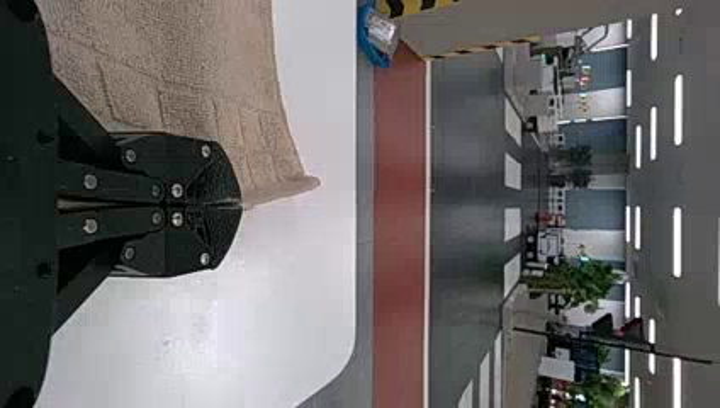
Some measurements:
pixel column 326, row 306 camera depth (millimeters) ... 364
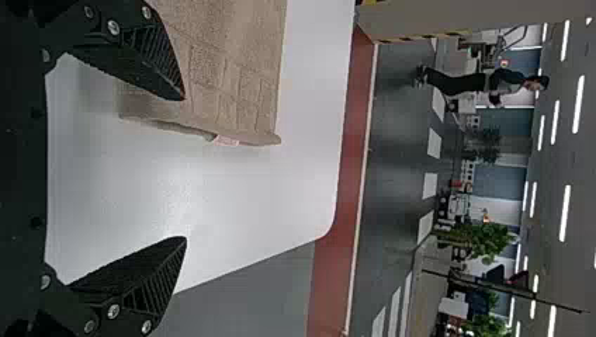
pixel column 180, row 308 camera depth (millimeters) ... 1272
